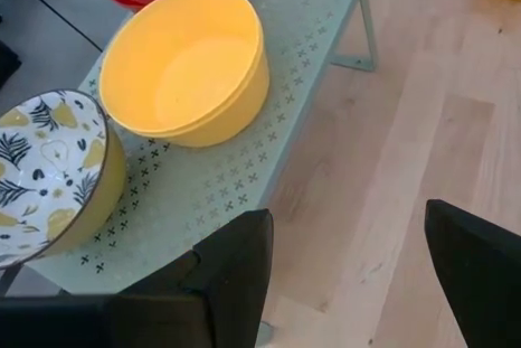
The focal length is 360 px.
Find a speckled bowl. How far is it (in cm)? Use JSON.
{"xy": [37, 186], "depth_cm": 26.9}
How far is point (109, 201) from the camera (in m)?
0.231
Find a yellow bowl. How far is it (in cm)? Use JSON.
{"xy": [183, 85], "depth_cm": 27.2}
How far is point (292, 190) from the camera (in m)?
0.384
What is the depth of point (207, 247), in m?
0.076
